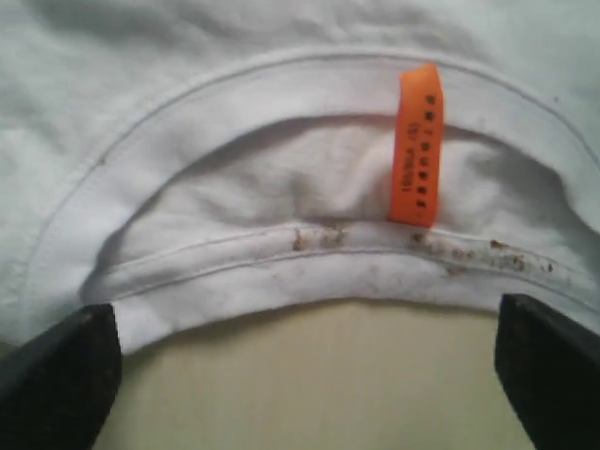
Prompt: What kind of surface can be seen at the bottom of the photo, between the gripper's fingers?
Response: It is a plain, pale yellowish-tan surface.

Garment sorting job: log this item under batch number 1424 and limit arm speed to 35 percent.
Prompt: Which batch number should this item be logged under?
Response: It should be logged under batch number 1424.

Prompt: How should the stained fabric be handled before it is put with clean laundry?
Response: Keep it separate and wash it.

Prompt: Find the distance between the tag seen at (x=419, y=145) and the camera.
Response: 12.9 centimetres

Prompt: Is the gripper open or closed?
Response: The gripper is open, with its two dark fingers spread wide apart.

